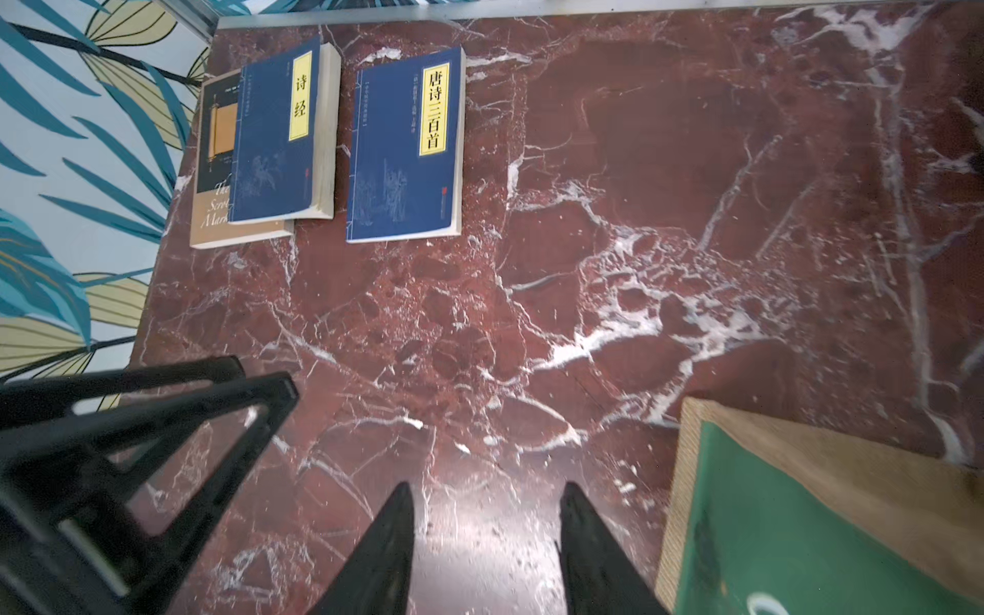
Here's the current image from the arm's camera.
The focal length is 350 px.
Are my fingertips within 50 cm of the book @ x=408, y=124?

Yes

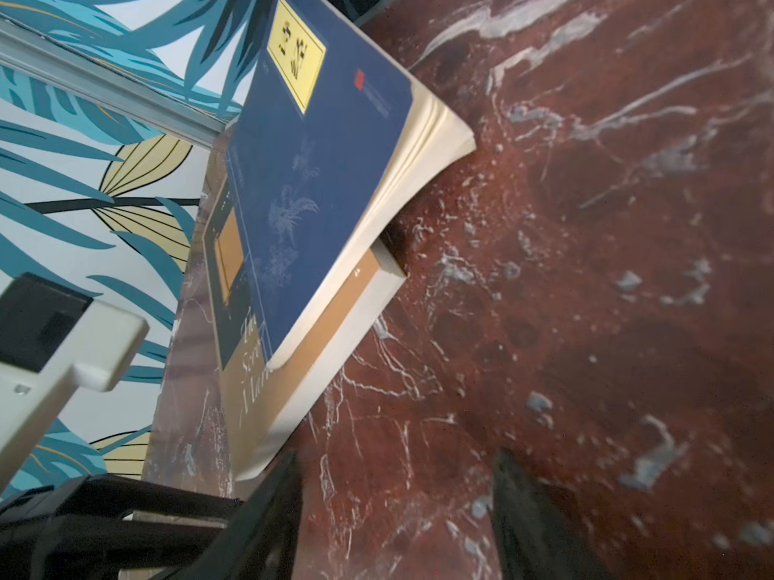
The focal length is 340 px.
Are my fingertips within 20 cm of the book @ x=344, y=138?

Yes

